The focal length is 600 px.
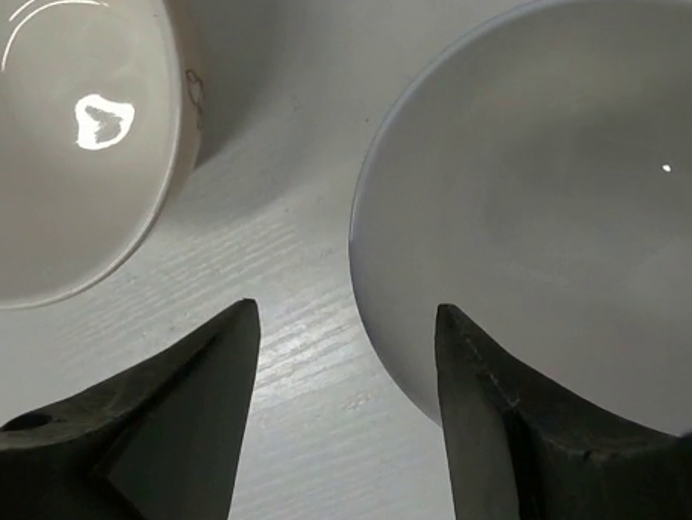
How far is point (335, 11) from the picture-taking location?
7.47 inches

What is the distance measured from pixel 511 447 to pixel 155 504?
0.05 meters

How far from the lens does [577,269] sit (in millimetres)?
196

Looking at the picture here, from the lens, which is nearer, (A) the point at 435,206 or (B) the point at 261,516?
(A) the point at 435,206

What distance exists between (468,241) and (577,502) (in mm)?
145

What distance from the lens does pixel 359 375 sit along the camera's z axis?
224mm

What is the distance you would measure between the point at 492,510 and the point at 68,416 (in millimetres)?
57

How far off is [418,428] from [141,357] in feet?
0.36

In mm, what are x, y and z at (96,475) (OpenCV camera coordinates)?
(-26, 23, 64)

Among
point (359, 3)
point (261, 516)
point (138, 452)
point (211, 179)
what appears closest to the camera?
point (138, 452)

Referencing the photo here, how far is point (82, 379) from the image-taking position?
0.24 metres

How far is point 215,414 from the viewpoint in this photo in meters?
0.11

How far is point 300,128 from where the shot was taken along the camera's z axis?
20.1 centimetres

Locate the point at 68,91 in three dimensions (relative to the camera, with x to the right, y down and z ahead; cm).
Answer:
(-9.7, -5.9, 20.8)

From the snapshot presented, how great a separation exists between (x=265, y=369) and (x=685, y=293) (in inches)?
5.84

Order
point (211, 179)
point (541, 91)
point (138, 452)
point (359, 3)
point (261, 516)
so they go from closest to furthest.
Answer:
point (138, 452) → point (541, 91) → point (359, 3) → point (211, 179) → point (261, 516)

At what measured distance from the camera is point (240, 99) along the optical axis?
201mm

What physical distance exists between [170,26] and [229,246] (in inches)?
3.83

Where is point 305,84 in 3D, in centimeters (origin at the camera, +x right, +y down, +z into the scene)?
(-1.4, -5.9, 19.7)

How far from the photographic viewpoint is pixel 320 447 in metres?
0.23

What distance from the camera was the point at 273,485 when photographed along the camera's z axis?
0.24 meters

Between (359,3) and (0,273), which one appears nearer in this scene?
(0,273)

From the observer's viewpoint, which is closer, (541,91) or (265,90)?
(541,91)
